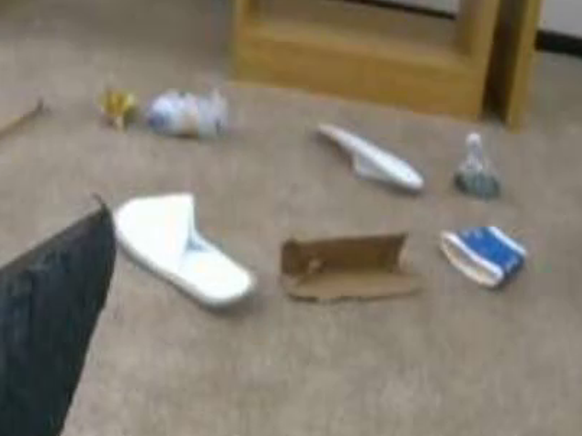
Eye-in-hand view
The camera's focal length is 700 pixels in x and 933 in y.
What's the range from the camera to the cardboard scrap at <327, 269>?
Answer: That's 1.033 metres.
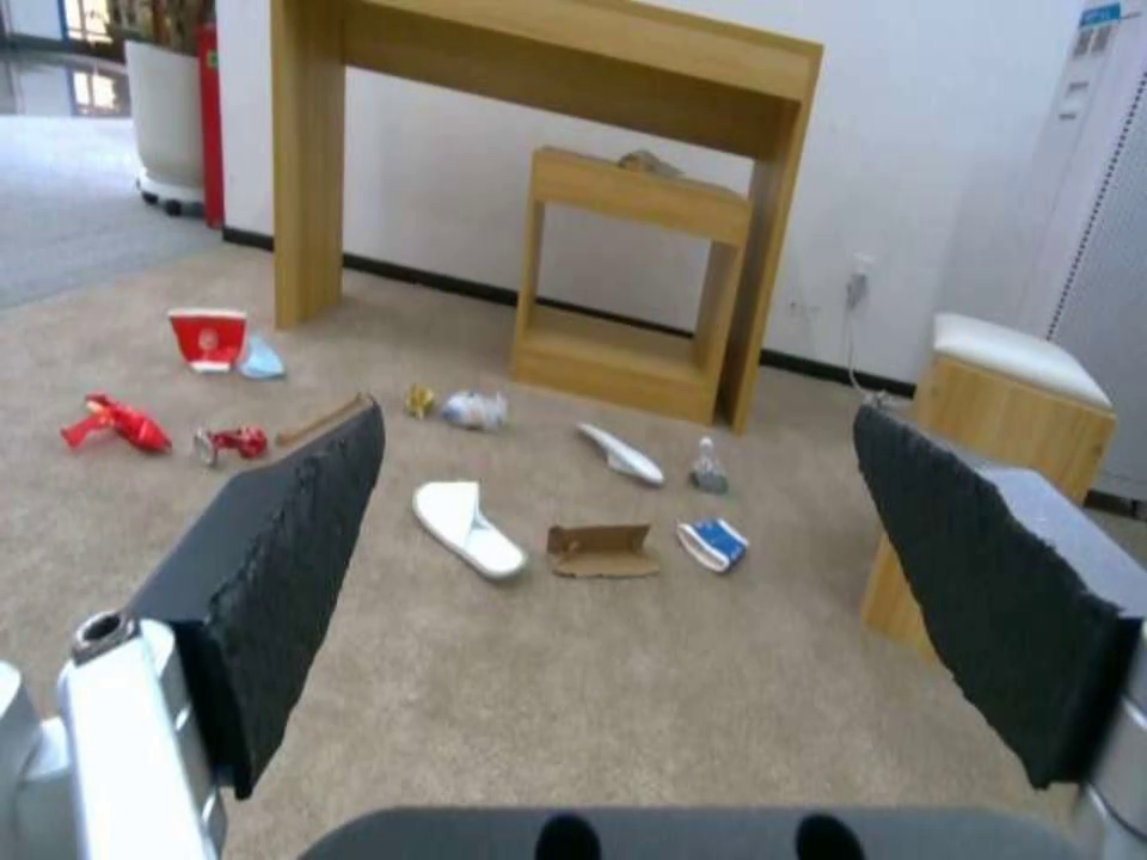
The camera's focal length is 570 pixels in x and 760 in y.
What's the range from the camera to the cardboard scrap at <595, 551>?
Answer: That's 1.053 metres.
